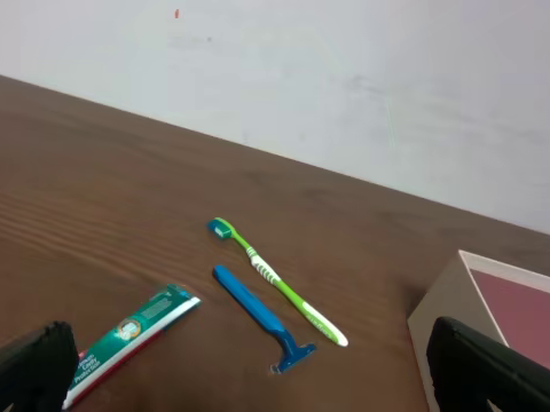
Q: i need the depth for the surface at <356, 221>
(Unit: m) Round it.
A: Looks like 0.51 m.
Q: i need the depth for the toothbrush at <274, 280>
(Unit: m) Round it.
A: Looks like 0.36 m.
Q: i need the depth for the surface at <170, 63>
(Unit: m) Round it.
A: Looks like 0.56 m.
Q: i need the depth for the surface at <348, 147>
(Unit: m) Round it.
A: Looks like 0.61 m.
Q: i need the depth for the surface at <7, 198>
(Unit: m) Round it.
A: Looks like 0.35 m.
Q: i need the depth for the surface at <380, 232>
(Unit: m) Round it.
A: Looks like 0.51 m.
